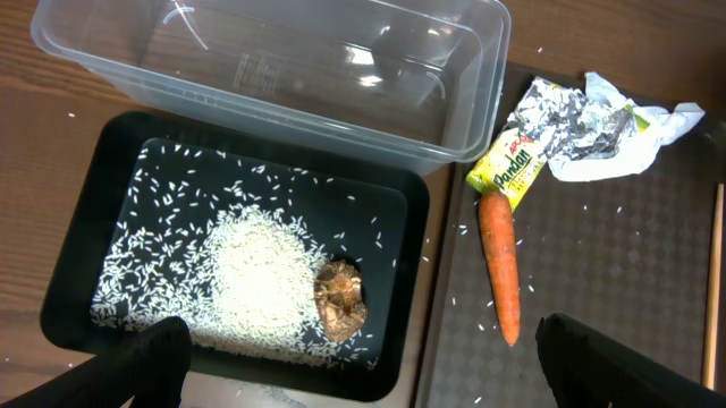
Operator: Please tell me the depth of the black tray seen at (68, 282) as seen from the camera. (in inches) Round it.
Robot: 11
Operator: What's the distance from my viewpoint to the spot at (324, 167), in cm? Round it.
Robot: 33
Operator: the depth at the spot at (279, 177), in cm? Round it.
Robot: 34
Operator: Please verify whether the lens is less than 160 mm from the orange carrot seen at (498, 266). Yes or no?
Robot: no
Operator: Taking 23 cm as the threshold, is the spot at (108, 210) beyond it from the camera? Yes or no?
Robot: yes
